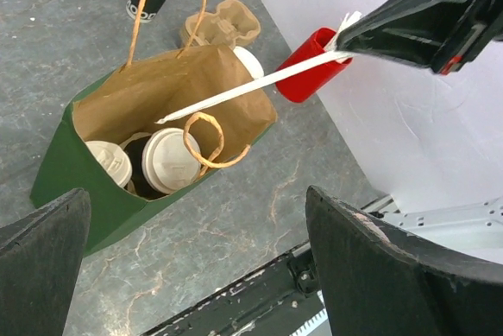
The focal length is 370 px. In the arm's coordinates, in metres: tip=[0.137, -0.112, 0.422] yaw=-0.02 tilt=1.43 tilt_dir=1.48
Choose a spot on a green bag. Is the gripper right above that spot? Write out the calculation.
Green bag: pixel (160, 84)
Going straight down, the gripper lands at: (47, 312)
Gap right in the picture ≈ 0.059 m
Gap up in the picture ≈ 0.239 m
Picture right, in the arm's axes = (cos(yaw), sin(yaw)) = (cos(-0.02), sin(-0.02)) = (1.000, -0.020)
Picture up, in the arm's axes = (-sin(yaw), cos(yaw)) = (0.020, 1.000)
Move = gap right × picture right + gap up × picture up = 0.059 × (1.000, -0.020) + 0.239 × (0.020, 1.000) = (0.064, 0.238) m
Target = tip + move = (0.137, -0.112) + (0.064, 0.238) = (0.201, 0.126) m
Length of the move = √(0.064² + 0.238²) = 0.246 m
Lined up (within 0.02 m)? 0.246 ≥ 0.02, so no
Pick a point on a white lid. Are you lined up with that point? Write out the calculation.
White lid: pixel (107, 151)
Going straight down, the gripper lands at: (47, 312)
Gap right in the picture ≈ 0.021 m
Gap up in the picture ≈ 0.171 m
Picture right, in the arm's axes = (cos(yaw), sin(yaw)) = (cos(-0.02), sin(-0.02)) = (1.000, -0.020)
Picture up, in the arm's axes = (-sin(yaw), cos(yaw)) = (0.020, 1.000)
Move = gap right × picture right + gap up × picture up = 0.021 × (1.000, -0.020) + 0.171 × (0.020, 1.000) = (0.024, 0.171) m
Target = tip + move = (0.137, -0.112) + (0.024, 0.171) = (0.161, 0.059) m
Length of the move = √(0.024² + 0.171²) = 0.173 m
Lined up (within 0.02 m)? 0.173 ≥ 0.02, so no
